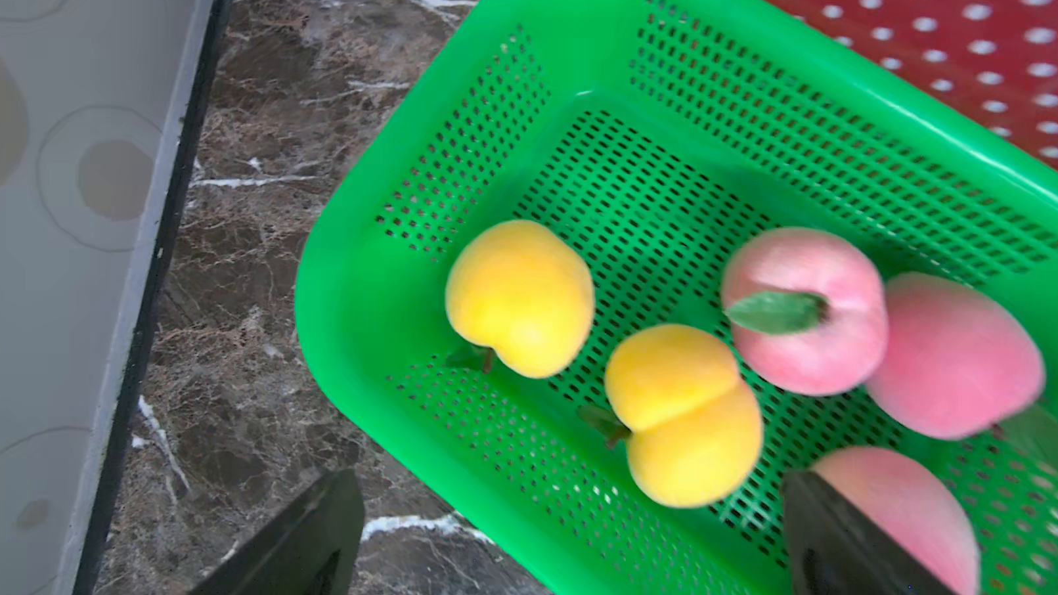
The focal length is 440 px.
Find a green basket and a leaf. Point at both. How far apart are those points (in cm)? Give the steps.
Green basket: pixel (628, 107), depth ≈ 31.0 cm
Leaf: pixel (768, 312), depth ≈ 21.4 cm
Difference in the image plane ≈ 13.3 cm
Depth difference = 31.0 − 21.4 = 9.6 cm
Distance = √(difference in the image plane² + depth difference²) = √(13.3² + 9.6²) = 16.4 cm
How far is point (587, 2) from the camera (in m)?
0.249
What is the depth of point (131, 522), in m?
0.280
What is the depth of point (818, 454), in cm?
26.6
